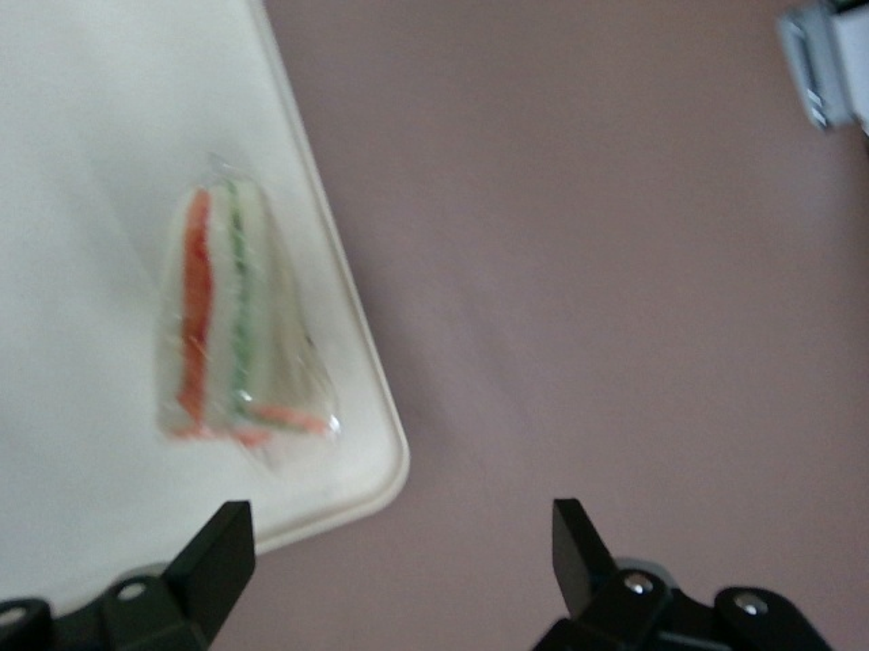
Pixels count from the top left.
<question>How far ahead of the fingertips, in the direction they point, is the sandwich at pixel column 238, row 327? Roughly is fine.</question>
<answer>about 8cm</answer>
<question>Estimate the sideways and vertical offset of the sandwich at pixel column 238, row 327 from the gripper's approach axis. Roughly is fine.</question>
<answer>8cm left, then 4cm up</answer>
